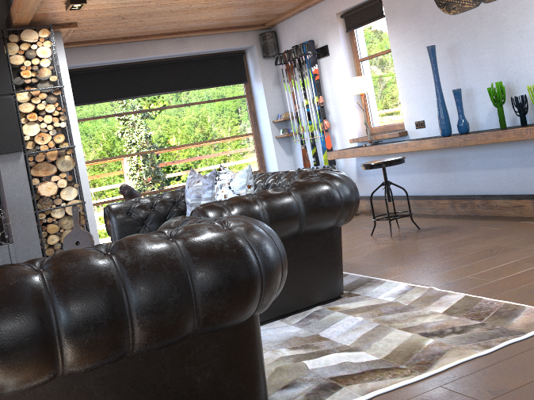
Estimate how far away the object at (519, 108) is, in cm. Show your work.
Edge pixels: (518, 95), (523, 126)
Real span ~ 26.5 cm
Apparent span = sqrt((523 - 518)**2 + (126 - 95)**2) = 31 px
Focal length ~ 700 px
Depth = focal length * real span / apparent span = 700 * 26.5 / 31 = 598.4 cm
